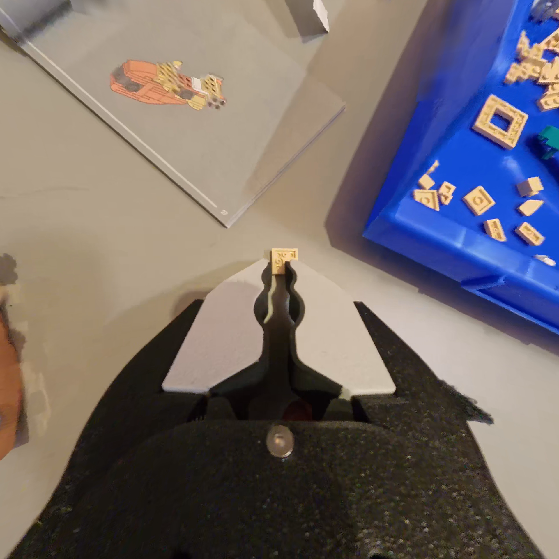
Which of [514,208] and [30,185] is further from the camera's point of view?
[514,208]

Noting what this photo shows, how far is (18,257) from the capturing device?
0.138m

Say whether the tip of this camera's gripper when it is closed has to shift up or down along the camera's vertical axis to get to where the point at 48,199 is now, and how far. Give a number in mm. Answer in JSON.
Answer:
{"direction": "up", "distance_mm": 40}

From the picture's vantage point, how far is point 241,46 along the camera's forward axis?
171 mm

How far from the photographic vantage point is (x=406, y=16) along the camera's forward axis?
7.57 inches

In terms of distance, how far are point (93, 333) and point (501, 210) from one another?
278 millimetres

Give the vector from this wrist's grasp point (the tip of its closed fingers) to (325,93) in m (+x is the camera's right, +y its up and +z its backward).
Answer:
(0.033, 0.126, -0.026)

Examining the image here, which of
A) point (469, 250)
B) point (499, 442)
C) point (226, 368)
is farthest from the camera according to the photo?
point (499, 442)

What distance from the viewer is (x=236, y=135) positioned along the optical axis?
159 mm

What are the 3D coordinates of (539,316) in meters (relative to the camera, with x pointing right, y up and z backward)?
(0.136, -0.019, -0.123)

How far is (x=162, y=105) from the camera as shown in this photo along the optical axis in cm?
15.8

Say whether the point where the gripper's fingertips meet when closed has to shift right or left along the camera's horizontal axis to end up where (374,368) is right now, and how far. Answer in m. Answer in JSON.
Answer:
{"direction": "right", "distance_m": 0.028}

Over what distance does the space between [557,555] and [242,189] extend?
0.283m

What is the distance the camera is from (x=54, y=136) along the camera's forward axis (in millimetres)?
151

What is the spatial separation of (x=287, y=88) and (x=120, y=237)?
0.506ft

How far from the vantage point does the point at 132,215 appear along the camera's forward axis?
0.486ft

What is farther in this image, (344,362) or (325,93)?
(325,93)

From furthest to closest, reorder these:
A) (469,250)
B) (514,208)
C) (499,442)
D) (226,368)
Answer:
1. (514,208)
2. (499,442)
3. (469,250)
4. (226,368)

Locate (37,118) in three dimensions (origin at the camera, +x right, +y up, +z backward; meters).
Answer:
(-0.157, 0.104, -0.152)

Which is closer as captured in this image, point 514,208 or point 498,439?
point 498,439

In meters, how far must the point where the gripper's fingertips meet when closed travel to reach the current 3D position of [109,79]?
0.169

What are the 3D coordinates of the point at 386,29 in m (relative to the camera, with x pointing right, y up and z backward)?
(0.086, 0.201, -0.188)

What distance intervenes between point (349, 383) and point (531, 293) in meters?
0.108

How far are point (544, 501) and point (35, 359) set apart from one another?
11.96 inches

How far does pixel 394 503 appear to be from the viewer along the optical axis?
42mm

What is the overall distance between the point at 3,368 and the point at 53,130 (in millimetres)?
146

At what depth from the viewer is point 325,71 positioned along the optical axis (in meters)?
0.177
